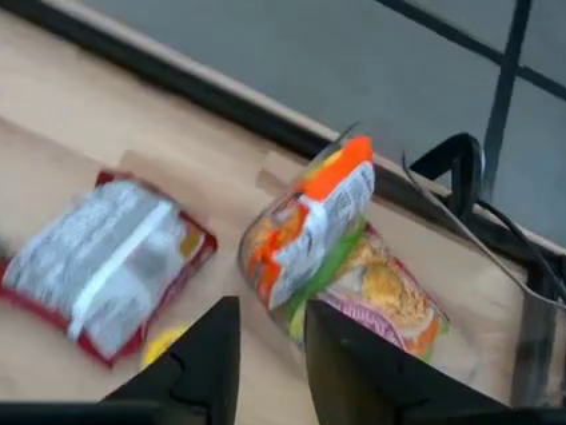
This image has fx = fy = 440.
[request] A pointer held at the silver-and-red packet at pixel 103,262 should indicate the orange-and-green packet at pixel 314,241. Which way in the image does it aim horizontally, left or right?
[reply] Right.
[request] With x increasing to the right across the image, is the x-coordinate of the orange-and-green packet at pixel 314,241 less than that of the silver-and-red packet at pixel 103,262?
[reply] No.
